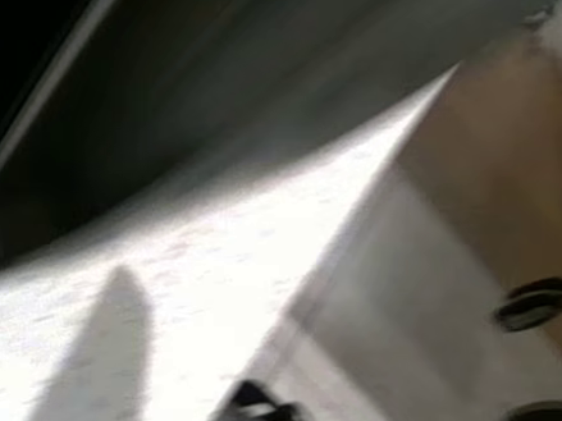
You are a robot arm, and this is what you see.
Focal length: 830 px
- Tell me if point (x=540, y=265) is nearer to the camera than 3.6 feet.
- nope
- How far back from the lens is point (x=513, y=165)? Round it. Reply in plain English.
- Maybe 7 feet.
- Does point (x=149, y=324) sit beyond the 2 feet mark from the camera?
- nope
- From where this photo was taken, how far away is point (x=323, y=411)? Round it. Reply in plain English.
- It's 4 feet away.
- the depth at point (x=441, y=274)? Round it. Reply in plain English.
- About 6 feet from the camera.
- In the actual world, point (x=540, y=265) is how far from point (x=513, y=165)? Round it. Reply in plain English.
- roughly 1 foot
